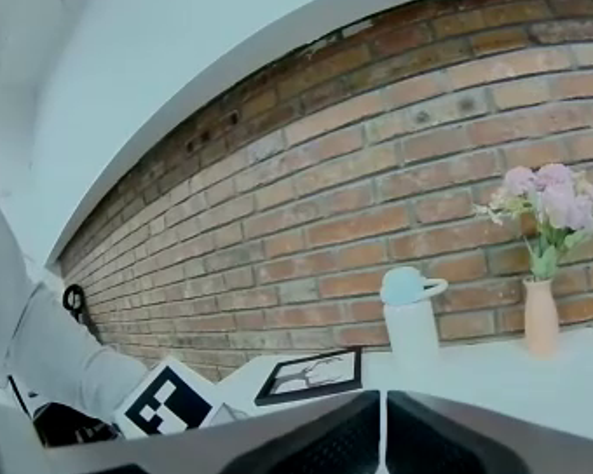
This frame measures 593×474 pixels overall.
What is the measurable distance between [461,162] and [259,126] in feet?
1.543

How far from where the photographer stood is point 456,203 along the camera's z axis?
40.1 centimetres

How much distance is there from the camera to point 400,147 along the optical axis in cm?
45.3

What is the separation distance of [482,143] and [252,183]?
51.7 cm

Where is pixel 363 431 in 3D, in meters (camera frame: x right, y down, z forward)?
(0.021, 0.075, 0.086)

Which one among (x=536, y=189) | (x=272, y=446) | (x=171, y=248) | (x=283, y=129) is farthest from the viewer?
(x=171, y=248)

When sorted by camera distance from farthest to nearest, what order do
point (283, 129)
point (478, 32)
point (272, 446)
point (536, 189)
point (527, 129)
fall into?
point (283, 129) > point (478, 32) > point (527, 129) > point (536, 189) > point (272, 446)

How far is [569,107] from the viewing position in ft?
0.863

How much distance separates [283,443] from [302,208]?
0.536 m

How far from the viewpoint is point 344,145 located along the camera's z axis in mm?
518

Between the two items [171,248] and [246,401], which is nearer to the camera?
[246,401]

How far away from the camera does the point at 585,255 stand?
0.267 metres

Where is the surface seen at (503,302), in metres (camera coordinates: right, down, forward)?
(0.359, 0.118, 0.361)

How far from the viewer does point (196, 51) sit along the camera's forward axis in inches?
21.96

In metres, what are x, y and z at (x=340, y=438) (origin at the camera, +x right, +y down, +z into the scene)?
(0.010, 0.067, 0.075)

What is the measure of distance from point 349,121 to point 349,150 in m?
0.061

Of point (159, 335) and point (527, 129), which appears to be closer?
point (527, 129)

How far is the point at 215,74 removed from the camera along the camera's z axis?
570 mm

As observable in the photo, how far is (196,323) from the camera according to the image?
2.901ft

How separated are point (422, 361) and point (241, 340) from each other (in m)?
0.541

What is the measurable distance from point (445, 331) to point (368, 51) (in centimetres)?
59.0

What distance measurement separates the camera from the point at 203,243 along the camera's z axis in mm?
802

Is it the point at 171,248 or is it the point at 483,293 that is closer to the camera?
the point at 483,293
